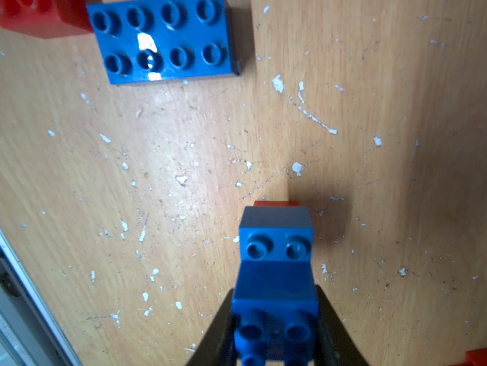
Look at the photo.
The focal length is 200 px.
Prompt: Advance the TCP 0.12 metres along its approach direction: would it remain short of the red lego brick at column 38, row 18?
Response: nope

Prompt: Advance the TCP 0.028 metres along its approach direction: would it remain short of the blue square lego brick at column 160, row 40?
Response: yep

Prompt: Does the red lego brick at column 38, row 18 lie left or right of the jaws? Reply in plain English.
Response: To center on the red lego brick at column 38, row 18, the arm must translate left.

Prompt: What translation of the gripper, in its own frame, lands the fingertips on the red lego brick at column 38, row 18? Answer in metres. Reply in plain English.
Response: In the end effector's own frame, reaching the red lego brick at column 38, row 18 takes a move of 0.110 metres to the left, 0.109 metres up and 0.054 metres forward.

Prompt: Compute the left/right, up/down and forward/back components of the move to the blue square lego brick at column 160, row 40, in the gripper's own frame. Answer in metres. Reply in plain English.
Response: In the end effector's own frame, reaching the blue square lego brick at column 160, row 40 takes a move of 0.052 metres to the left, 0.100 metres up and 0.051 metres forward.

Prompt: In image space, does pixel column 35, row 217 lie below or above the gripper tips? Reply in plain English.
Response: Pixel column 35, row 217 appears above the gripper tips in the photo.

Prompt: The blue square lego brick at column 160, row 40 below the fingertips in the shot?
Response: Nope.

